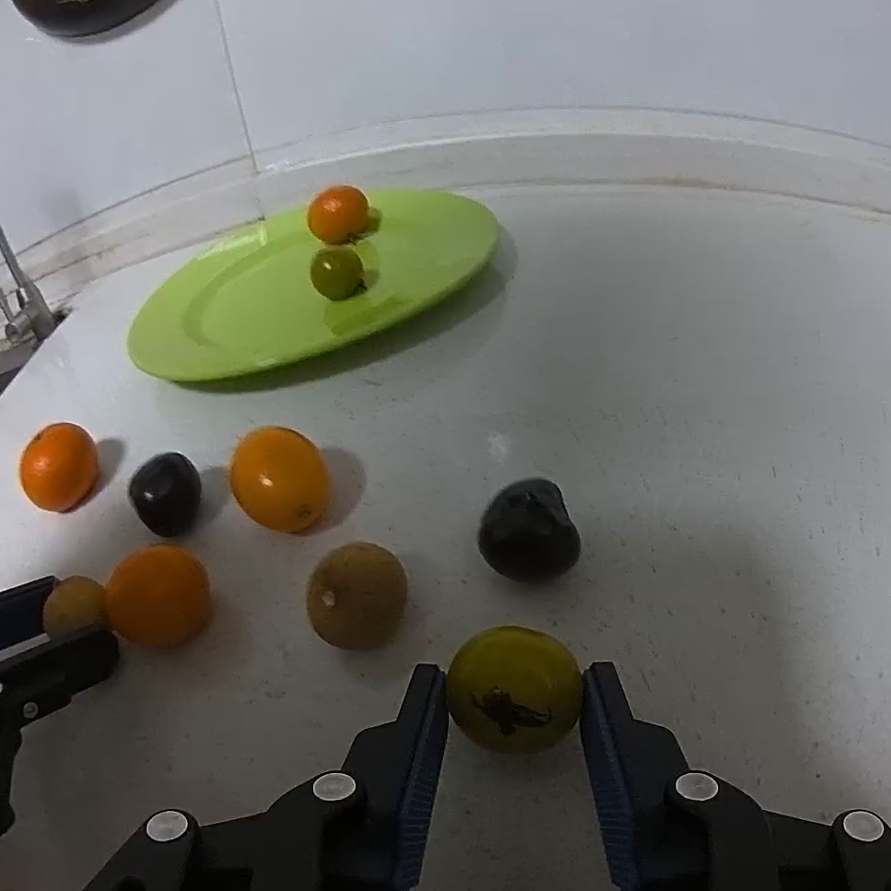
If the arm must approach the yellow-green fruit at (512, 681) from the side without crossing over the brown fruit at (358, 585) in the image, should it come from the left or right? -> right
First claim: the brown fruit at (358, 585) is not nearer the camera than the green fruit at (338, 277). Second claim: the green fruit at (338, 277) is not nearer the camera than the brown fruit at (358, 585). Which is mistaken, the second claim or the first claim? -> the first claim
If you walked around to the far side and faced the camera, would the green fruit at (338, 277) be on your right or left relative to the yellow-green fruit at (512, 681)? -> right
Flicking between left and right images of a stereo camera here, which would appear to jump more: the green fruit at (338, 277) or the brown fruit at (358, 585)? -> the brown fruit
